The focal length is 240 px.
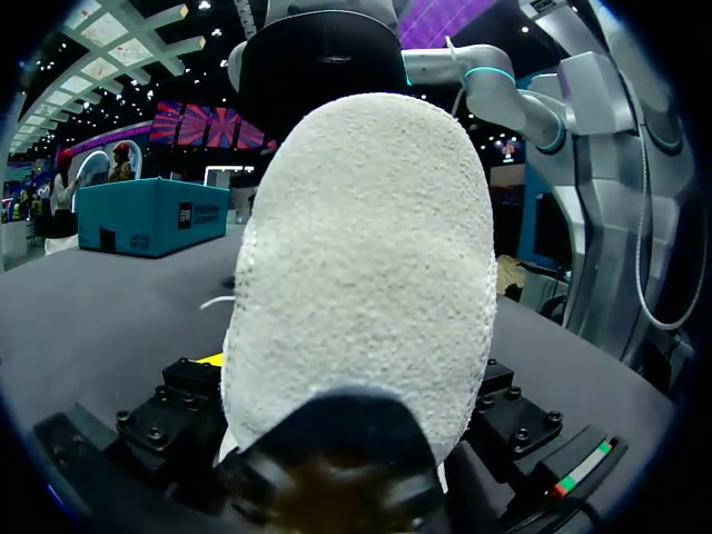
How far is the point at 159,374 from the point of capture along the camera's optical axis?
9.8 centimetres

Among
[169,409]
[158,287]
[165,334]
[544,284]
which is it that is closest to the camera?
[169,409]

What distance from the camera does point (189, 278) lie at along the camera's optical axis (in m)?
0.265

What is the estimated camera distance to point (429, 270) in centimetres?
5.2

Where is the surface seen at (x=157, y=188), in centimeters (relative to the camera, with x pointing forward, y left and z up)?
(28.7, 32.4, 13.3)

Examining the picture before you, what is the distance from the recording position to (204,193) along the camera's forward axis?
467 millimetres

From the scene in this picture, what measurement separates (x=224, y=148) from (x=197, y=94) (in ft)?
5.659

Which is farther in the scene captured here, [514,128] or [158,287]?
[514,128]

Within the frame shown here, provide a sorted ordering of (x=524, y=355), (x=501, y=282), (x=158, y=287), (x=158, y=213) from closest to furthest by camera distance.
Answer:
(x=524, y=355) < (x=158, y=287) < (x=158, y=213) < (x=501, y=282)

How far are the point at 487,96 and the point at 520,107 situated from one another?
3.19 inches

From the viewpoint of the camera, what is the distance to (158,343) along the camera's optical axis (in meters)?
0.126

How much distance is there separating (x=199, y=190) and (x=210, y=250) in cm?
14.9

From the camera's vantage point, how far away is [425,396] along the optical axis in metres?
0.047

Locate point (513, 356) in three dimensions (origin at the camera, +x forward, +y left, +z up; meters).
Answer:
(0.167, -0.153, -0.084)

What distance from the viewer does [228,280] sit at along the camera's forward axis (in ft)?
0.936

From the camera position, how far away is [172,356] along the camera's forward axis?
119 millimetres

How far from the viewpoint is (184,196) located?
0.379 metres

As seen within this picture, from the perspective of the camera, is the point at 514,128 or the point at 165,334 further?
the point at 514,128

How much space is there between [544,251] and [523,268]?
0.210 meters

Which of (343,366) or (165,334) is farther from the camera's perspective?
(165,334)

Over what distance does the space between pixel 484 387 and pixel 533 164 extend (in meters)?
0.700

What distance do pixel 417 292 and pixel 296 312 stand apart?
0.027m

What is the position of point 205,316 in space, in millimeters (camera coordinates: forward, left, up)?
(183, 130, -46)
